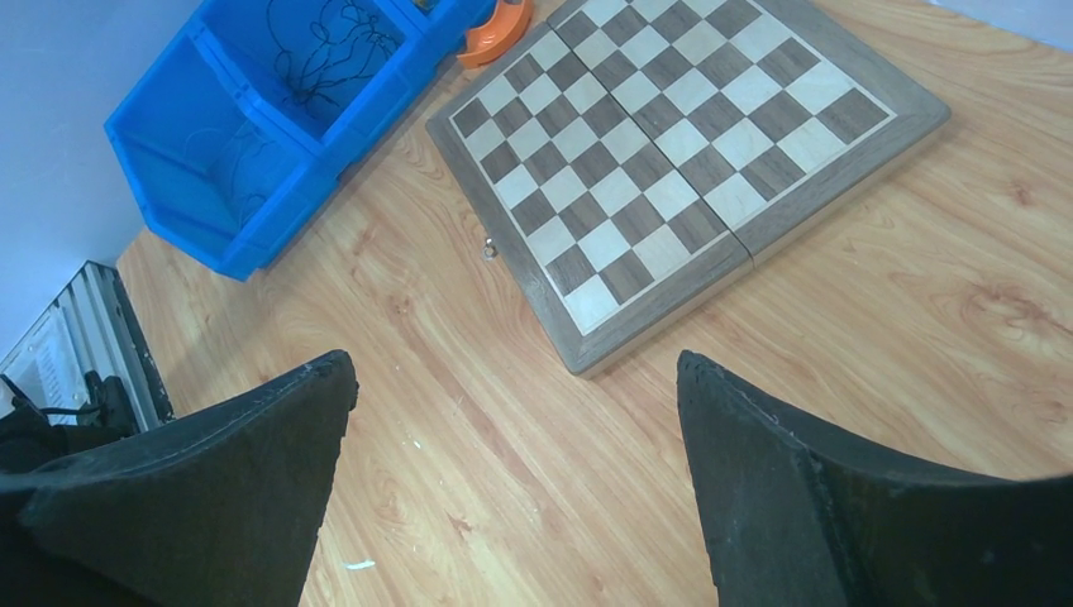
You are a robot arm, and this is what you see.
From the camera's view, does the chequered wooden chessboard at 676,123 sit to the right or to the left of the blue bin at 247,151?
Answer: Right
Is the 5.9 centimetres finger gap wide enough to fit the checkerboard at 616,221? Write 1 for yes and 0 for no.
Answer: 0
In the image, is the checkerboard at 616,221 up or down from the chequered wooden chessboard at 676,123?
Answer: Down
